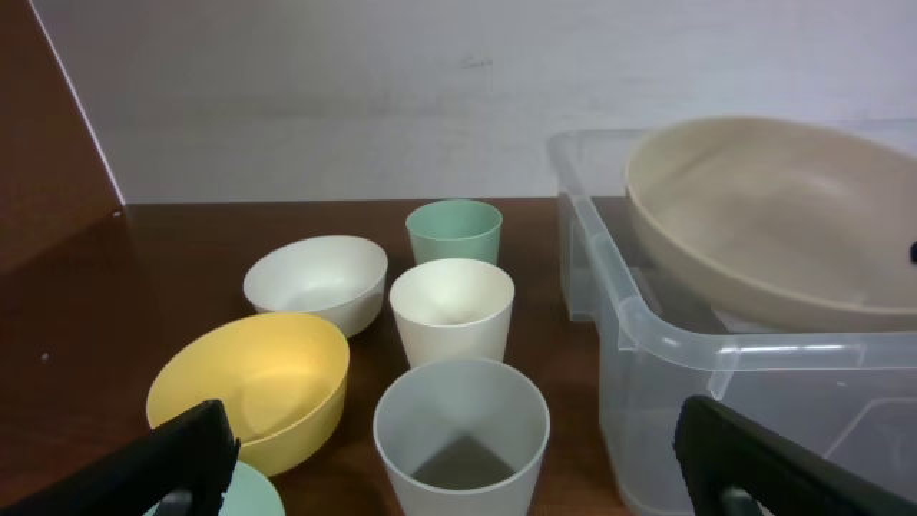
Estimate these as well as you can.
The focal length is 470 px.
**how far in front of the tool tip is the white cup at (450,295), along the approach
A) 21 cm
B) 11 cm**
A

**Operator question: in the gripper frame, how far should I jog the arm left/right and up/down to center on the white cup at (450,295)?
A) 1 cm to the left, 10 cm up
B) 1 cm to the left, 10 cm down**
B

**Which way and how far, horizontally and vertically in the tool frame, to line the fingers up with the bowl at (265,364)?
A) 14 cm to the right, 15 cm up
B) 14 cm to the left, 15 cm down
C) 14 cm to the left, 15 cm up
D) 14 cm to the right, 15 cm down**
B

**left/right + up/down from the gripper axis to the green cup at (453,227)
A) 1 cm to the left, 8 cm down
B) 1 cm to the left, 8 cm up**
A

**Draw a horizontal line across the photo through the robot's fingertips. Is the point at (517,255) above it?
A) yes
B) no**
A

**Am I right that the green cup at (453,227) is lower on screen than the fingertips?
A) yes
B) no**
B

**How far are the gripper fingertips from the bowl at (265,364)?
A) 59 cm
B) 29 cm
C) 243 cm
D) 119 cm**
B

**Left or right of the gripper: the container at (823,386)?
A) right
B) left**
A

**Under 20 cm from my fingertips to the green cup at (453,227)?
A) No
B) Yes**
A

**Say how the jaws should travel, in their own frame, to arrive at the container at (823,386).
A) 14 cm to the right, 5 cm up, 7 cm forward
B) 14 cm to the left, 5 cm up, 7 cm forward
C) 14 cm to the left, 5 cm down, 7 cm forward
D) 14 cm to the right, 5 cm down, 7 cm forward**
D

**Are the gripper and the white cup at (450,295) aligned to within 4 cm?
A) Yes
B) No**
B

